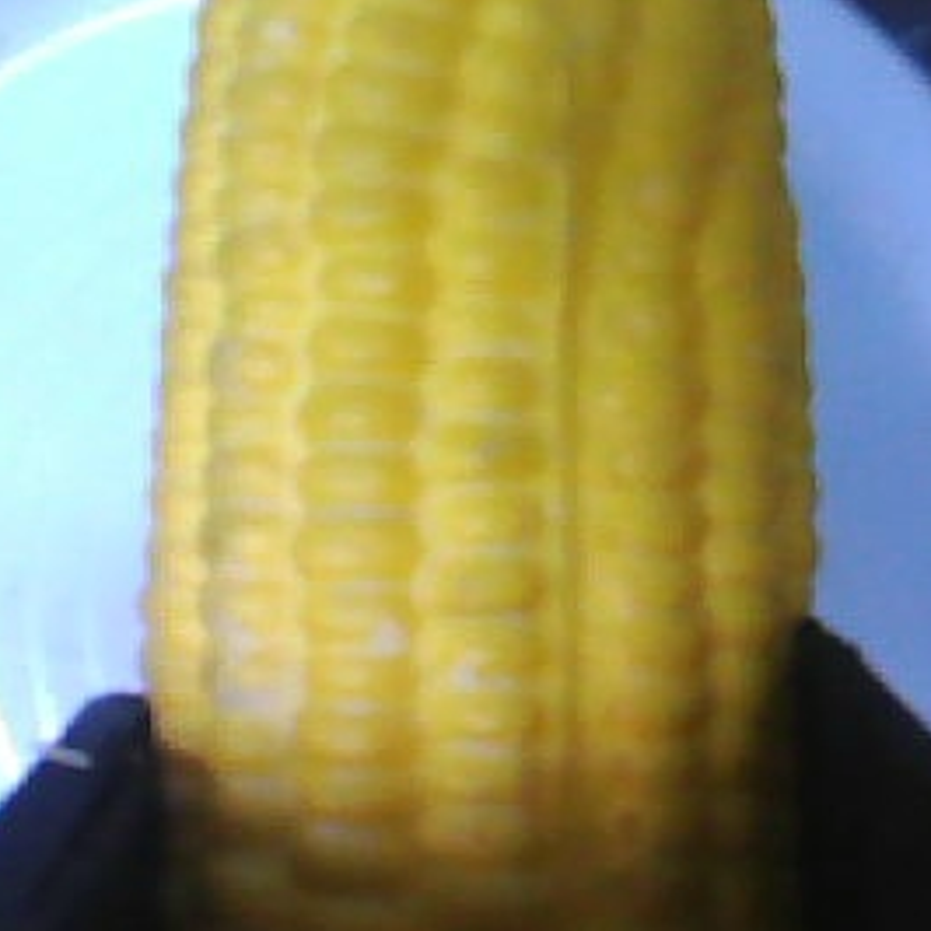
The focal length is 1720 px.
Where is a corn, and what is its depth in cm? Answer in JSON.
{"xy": [477, 596], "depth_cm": 10.0}
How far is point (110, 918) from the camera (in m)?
0.091
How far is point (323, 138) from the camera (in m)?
0.105
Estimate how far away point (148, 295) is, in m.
0.214
